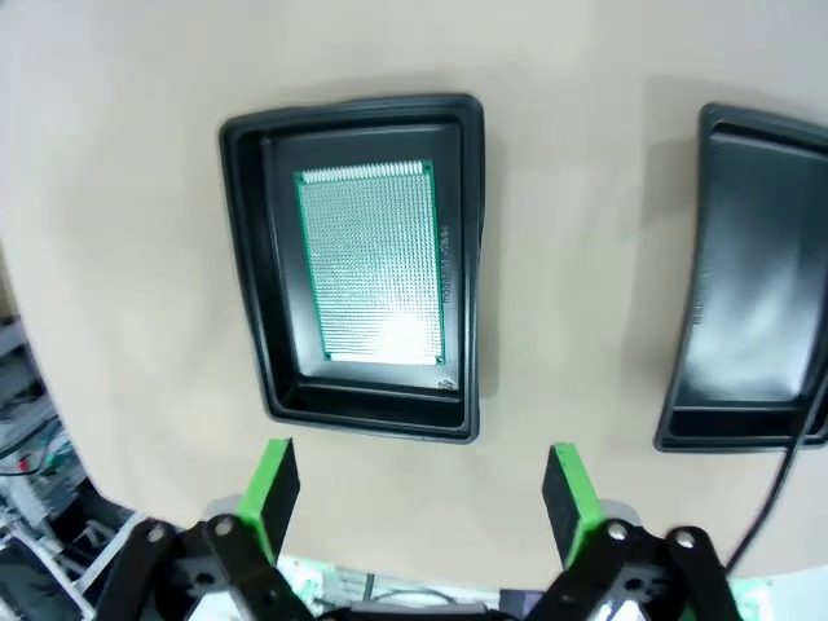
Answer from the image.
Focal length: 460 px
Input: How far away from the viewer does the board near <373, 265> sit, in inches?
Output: 10 inches
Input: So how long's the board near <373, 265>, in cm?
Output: 12 centimeters
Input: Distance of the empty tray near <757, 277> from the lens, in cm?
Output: 21 centimeters
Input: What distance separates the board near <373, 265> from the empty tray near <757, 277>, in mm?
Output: 225 millimeters
